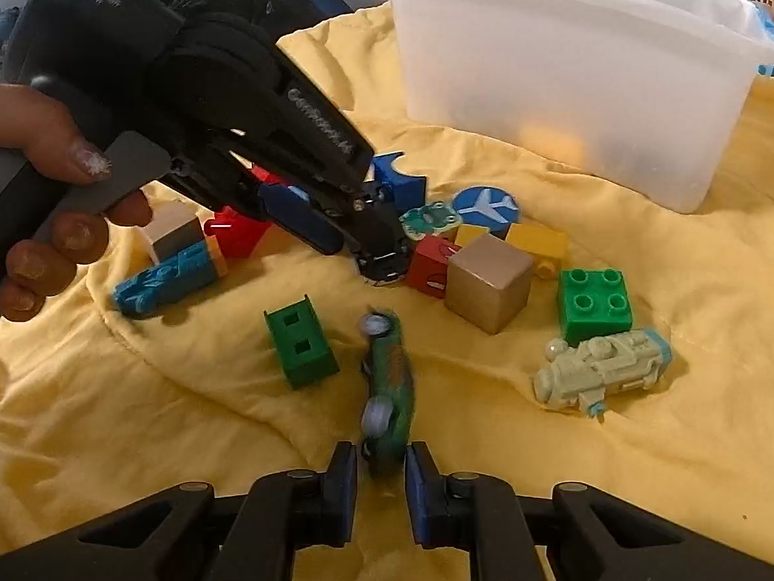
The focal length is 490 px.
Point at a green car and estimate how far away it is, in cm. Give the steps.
Location: (387, 367)
Endpoints: (369, 393), (414, 392)
Size in pixels = √((414 − 369)² + (393 − 392)²) = 45 px
Physical size ≈ 1.4 cm
Depth = focal length × physical size / size in pixels = 490 × 1.4 / 45 = 15.2 cm
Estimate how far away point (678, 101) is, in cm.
22.3
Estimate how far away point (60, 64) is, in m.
0.12
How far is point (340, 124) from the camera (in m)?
0.16
